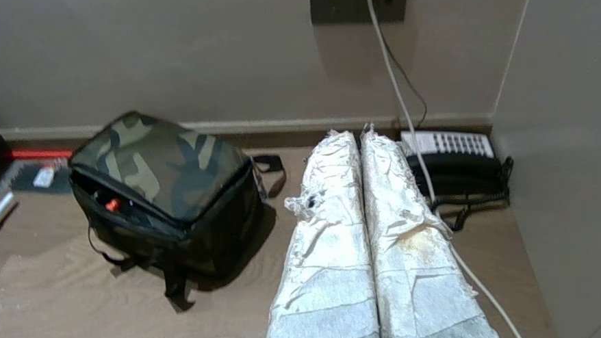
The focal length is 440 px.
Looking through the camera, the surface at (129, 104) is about 39.5 inches away.
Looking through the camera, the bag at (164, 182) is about 30.8 inches away.
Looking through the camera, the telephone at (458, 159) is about 35.4 inches away.
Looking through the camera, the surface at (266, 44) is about 34.4 inches away.
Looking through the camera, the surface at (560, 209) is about 27.1 inches away.
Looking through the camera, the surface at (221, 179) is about 30.8 inches away.
